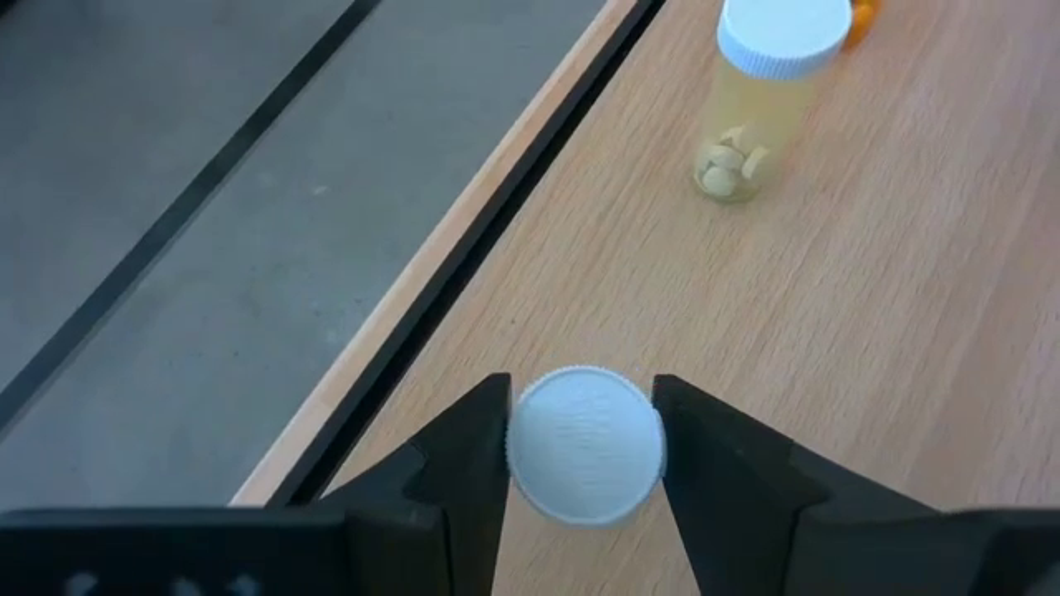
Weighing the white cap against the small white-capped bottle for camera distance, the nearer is the small white-capped bottle.
